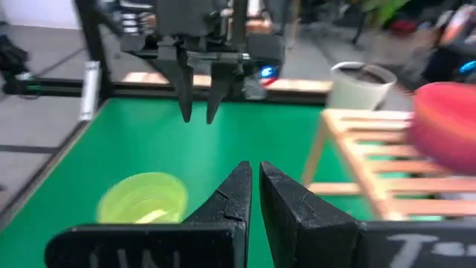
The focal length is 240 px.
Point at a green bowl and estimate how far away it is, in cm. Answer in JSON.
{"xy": [146, 199], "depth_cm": 40.8}
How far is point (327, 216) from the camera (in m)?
0.062
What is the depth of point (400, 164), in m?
0.267
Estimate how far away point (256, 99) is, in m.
0.742
